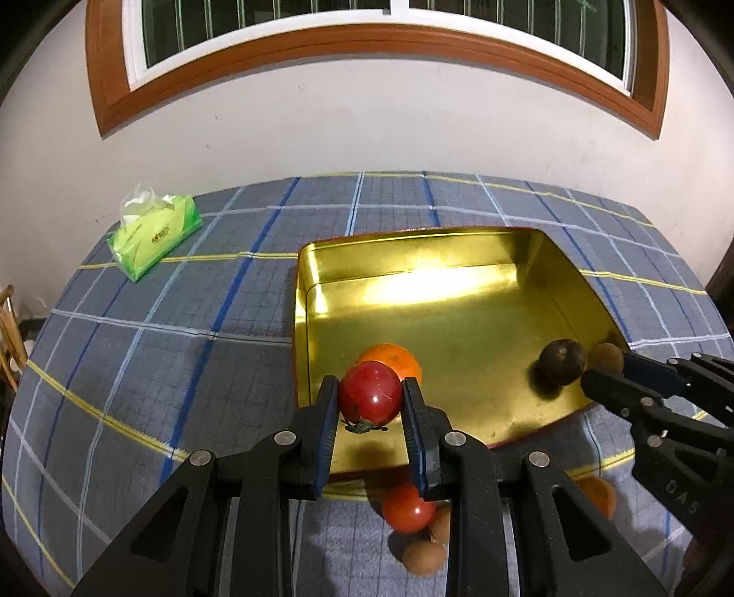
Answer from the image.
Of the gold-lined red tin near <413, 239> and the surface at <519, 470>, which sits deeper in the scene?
the gold-lined red tin near <413, 239>
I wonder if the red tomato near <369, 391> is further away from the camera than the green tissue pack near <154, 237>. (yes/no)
no
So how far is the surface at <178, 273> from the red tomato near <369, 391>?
30.5 cm
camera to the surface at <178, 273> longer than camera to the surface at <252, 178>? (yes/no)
no
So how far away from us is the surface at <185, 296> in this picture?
25.8 cm
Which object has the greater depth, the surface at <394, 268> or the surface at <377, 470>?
the surface at <394, 268>
